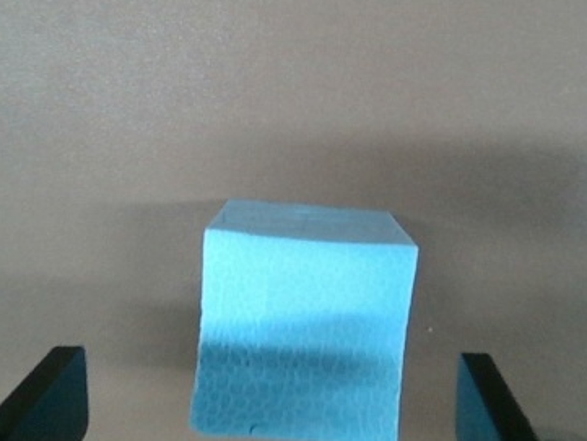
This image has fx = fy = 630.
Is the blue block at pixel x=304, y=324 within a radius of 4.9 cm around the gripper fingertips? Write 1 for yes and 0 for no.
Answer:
1
